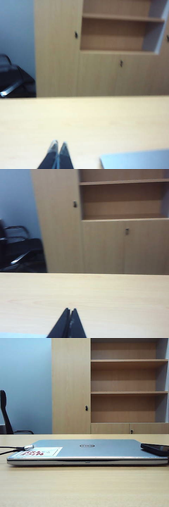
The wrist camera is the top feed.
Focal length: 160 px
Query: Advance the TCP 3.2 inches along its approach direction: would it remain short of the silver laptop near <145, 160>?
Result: Yes
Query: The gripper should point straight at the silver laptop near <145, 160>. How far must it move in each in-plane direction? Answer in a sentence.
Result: Go 7.4 inches right and 11.2 inches down.
